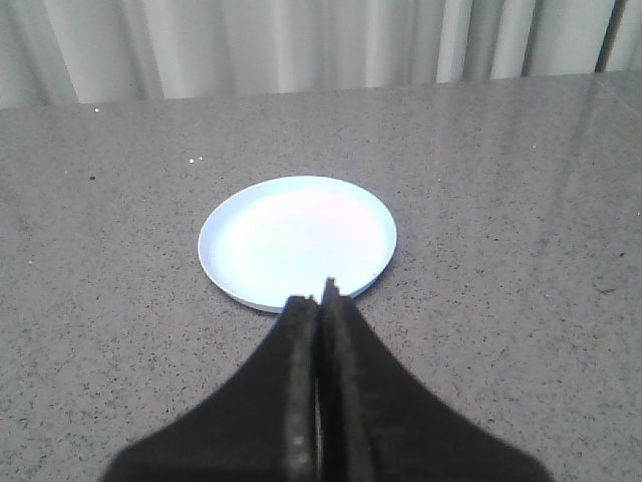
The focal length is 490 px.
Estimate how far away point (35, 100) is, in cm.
76.5
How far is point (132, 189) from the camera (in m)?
0.562
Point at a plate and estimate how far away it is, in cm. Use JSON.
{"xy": [288, 233], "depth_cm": 48.9}
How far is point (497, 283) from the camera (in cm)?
42.4
